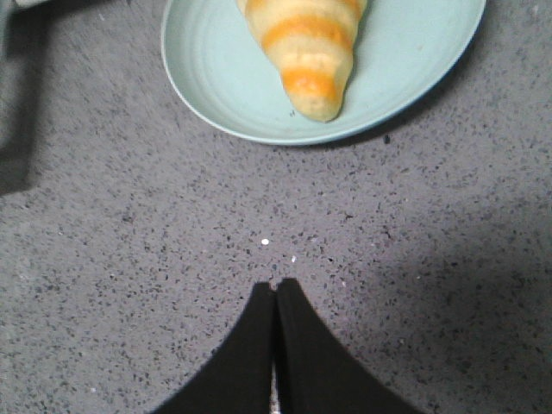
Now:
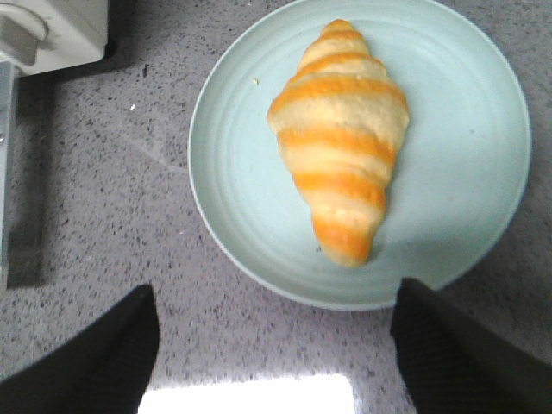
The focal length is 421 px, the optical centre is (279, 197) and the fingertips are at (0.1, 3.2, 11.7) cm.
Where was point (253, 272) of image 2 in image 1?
[231, 130]
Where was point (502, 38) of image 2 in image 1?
out of view
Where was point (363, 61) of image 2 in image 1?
out of view
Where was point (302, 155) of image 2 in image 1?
[266, 13]
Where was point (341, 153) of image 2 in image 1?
out of view
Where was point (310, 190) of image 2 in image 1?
[275, 43]
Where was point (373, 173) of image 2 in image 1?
[335, 15]
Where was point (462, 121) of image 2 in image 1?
out of view
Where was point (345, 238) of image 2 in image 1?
[312, 82]
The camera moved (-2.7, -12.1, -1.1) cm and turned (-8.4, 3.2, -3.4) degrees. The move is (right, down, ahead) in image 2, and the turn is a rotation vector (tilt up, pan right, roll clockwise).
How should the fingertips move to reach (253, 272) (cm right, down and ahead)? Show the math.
Match in image 1: (231, 130)
Lens distortion: small
Without the rotation = (231, 130) rotated by (8.4, -3.2, 3.4) degrees = (211, 60)
Parallax in y = 60 - 272 = -212 px
Pixels from centre = 60 - 197 = -137 px
Depth = (focal length * move down - pixels from centre * move ahead) / parallax = (421 * (-12.1) - (-137) * (-1.1)) / (-212) = (-5094.1 - 150.7) / (-212) = -5244.8 / (-212) = 24.7 cm
Right of the camera = (x - centre x) * depth / focal length = (253 - 279) * 24.7 / 421 = -1.5 cm
Down from the camera = (y - centre y) * depth / focal length = (272 - 197) * 24.7 / 421 = 4.4 cm
Offset = (right, down, depth) - fingertips = (-1.5, 4.4, 24.7) - (0.1, 3.2, 11.7) = (-1.6, 1.2, 13.0) cm
Would the fingertips close on that exact spot? no
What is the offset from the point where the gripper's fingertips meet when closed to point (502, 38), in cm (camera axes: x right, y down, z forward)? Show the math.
Match in image 1: out of view, so can't triangulate
Estimated depth ~ 27.5 cm
Right of the camera ~ 14.4 cm
Down from the camera ~ -10.3 cm
Offset = (right, down, depth) - fingertips = (14.4, -10.3, 27.5) - (0.1, 3.2, 11.7) = (14.3, -13.5, 15.8) cm
Would the fingertips close on that exact spot? no
